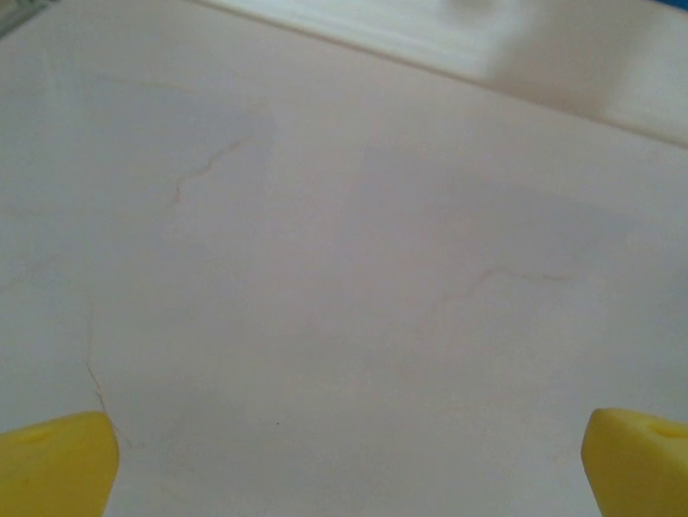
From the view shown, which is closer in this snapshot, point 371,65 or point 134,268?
point 134,268

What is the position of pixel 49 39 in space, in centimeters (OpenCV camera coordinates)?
(-24.6, -18.2, 38.7)

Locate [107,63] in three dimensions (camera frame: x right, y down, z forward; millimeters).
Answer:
(-196, -161, 386)

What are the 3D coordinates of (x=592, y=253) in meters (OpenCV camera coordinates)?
(0.200, -0.004, 0.377)

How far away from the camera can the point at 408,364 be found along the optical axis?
263 millimetres

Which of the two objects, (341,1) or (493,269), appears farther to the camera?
(341,1)

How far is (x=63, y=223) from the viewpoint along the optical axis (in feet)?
0.880

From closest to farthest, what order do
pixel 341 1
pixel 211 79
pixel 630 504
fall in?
pixel 630 504 → pixel 211 79 → pixel 341 1

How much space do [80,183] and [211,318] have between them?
12.9cm

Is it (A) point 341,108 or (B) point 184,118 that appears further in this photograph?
(A) point 341,108

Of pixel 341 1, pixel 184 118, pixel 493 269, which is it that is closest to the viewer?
pixel 493 269

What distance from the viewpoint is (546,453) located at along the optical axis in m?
0.248

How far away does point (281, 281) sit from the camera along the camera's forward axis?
28.0 centimetres

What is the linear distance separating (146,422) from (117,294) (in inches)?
2.90

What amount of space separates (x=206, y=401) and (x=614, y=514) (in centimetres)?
18.0

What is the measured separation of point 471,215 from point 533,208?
0.224ft

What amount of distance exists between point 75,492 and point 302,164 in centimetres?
30.2

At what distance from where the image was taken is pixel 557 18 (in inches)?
19.54

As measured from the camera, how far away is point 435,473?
0.741 ft

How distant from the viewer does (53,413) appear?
0.660ft

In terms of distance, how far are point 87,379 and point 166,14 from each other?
0.395 metres

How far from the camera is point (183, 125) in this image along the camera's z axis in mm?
356

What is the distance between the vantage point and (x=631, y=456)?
0.258 ft
